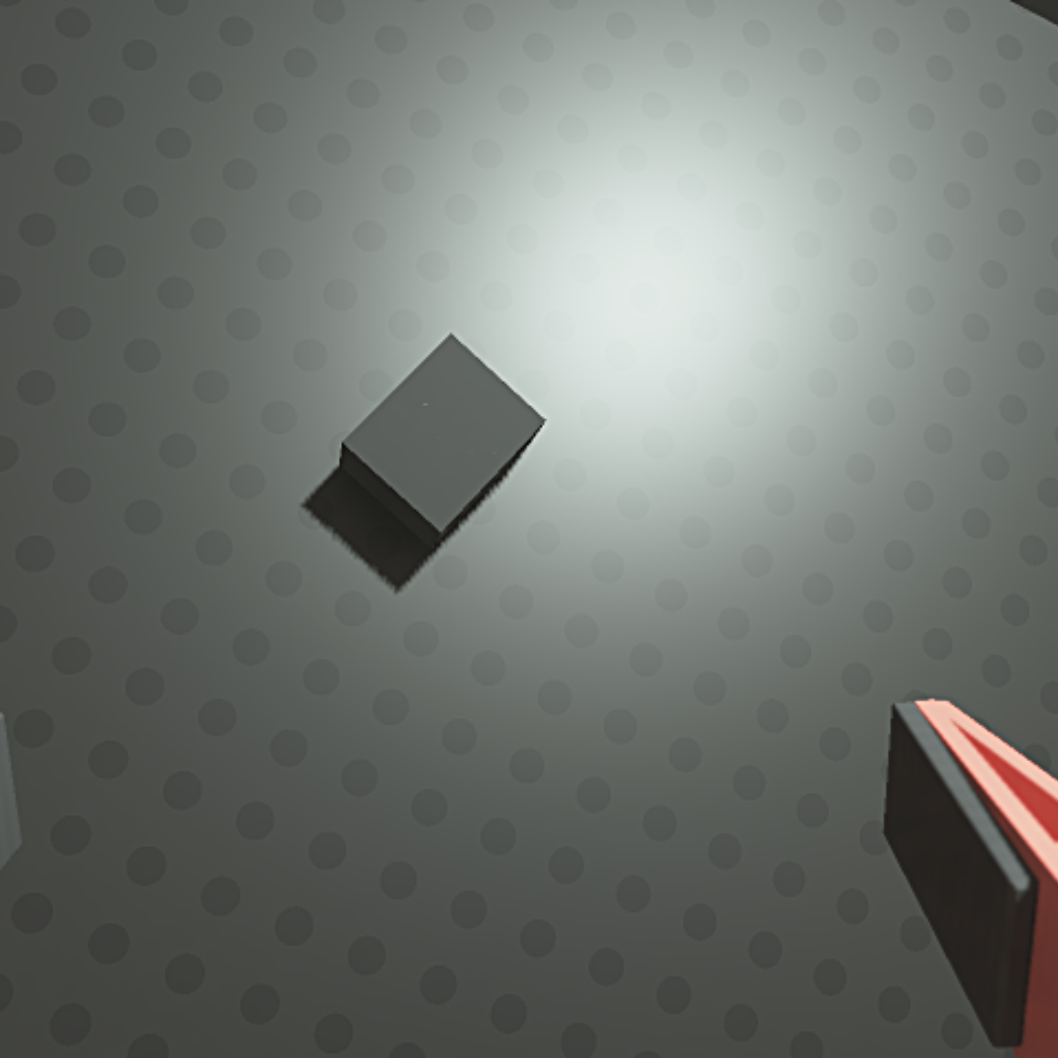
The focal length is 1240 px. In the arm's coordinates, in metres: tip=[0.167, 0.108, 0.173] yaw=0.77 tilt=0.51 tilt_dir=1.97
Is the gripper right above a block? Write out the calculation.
Block: pixel (439, 439)
Going straight down, the gripper lands at: (361, 777)
Error right in the image ≈ 0.014 m
Error up in the image ≈ 0.075 m
Image right, in the arm's axes = (cos(yaw), sin(yaw)) = (cos(0.77), sin(0.77)) = (0.718, 0.696)
Image up, in the arm's axes = (-sin(yaw), cos(yaw)) = (-0.696, 0.718)
Move = error right × image right + error up × image up = 0.014 × (0.718, 0.696) + 0.075 × (-0.696, 0.718) = (-0.042, 0.064) m
Target = tip + move = (0.167, 0.108) + (-0.042, 0.064) = (0.125, 0.172) m
Length of the move = √((-0.042)² + 0.064²) = 0.077 m
Lined up (within 0.02 m)? 0.077 ≥ 0.02, so no
